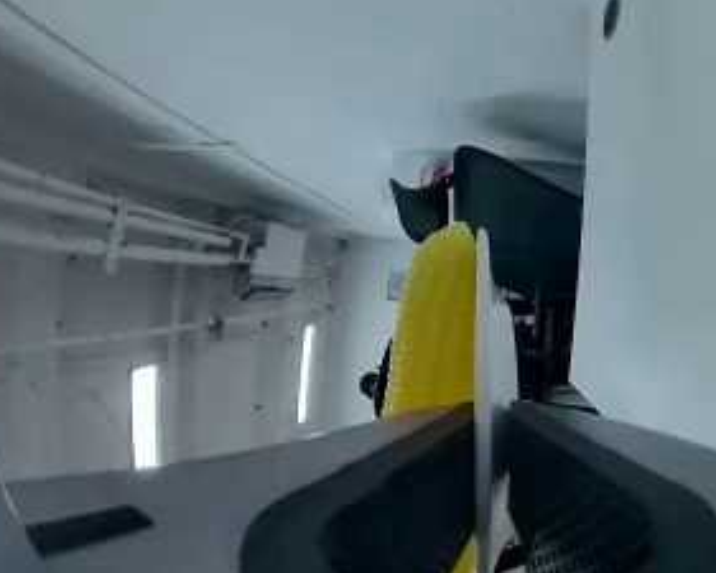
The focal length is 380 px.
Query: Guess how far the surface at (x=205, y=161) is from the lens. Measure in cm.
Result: 241 cm
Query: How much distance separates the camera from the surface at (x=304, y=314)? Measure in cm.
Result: 571 cm
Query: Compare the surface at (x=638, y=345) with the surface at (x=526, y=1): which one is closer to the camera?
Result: The surface at (x=638, y=345)
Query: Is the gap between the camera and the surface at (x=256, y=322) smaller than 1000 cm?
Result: Yes
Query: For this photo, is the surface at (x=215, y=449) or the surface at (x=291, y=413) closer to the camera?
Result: The surface at (x=215, y=449)
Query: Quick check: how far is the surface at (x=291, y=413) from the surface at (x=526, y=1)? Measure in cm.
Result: 561 cm
